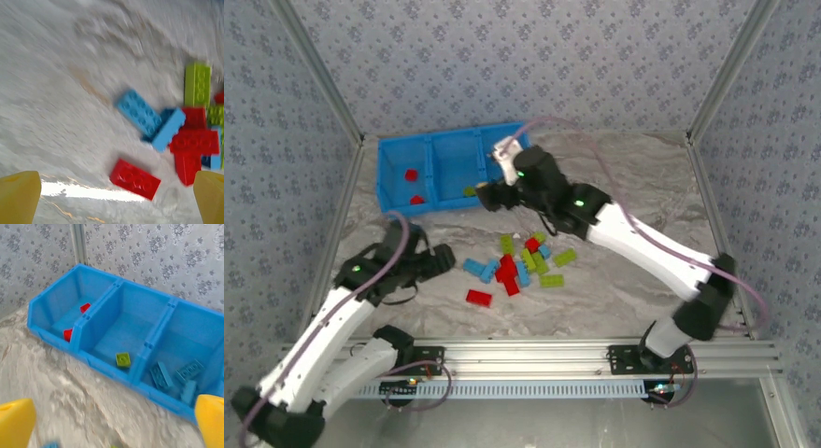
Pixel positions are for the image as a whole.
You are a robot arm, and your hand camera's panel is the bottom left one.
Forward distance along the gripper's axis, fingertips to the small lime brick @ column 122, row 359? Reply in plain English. In the gripper's forward direction, the gap from the tips to the small lime brick @ column 122, row 359 measures 12.3 in.
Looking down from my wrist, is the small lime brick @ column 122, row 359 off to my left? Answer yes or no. no
